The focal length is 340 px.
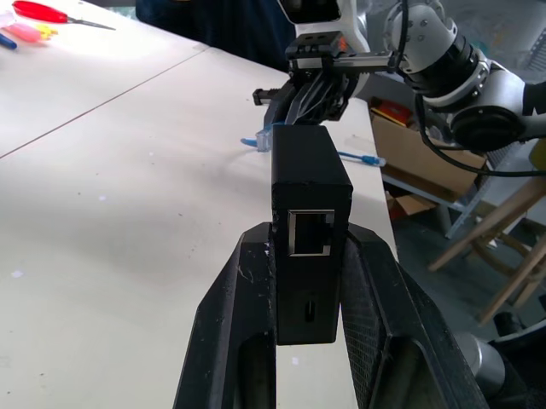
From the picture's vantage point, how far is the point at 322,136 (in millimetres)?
108

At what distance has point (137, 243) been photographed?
25.2 cm

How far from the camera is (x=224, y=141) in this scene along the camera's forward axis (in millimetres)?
411

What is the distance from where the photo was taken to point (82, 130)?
33.7 centimetres

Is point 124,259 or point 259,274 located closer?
point 259,274

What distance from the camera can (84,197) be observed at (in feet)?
0.887

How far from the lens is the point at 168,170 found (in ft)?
1.090

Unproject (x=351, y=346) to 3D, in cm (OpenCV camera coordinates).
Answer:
(1.9, 3.3, 7.9)

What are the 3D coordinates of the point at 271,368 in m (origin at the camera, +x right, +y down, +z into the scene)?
(0.000, 0.030, 0.062)

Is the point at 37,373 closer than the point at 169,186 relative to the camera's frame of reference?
Yes

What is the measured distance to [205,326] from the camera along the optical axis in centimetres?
6.2

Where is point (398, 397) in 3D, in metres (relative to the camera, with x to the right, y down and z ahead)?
(0.024, 0.036, 0.063)

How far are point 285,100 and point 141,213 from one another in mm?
149

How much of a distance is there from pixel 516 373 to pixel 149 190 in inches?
19.32

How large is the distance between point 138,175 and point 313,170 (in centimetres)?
26.6

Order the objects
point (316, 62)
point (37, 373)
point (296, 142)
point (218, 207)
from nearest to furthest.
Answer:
point (296, 142), point (37, 373), point (316, 62), point (218, 207)

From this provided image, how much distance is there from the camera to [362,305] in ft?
0.231

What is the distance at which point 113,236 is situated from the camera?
250 mm

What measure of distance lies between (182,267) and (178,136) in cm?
19.4

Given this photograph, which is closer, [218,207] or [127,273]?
[127,273]

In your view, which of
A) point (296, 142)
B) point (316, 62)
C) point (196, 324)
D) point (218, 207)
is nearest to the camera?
point (196, 324)

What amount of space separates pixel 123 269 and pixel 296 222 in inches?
7.31

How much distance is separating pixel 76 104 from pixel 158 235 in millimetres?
217
